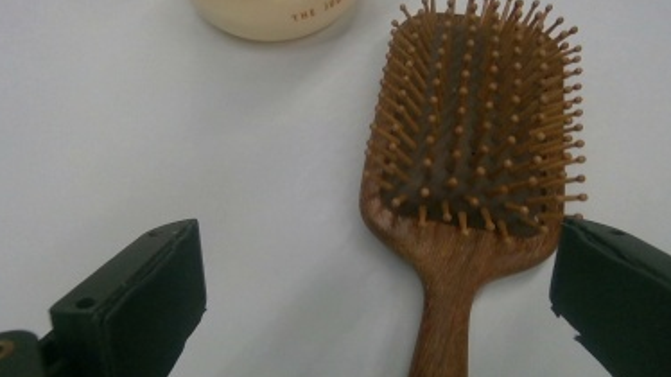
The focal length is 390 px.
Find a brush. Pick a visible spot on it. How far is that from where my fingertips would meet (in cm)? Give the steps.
Where the fingertips would meet: pixel (369, 237), depth ≈ 11.4 cm
Brush: pixel (474, 128), depth ≈ 16.0 cm
Ahead = object depth − fingertip depth = 16.0 − 11.4 = 4.6 cm
Right of the fingertips ≈ 4.7 cm
Down from the fingertips ≈ -4.2 cm
Distance = √(ahead² + right² + down²) = √(4.6² + 4.7² + (-4.2)²) = 7.8 cm
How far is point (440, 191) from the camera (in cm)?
15.0
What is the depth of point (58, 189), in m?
0.18
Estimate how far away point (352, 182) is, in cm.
18.0
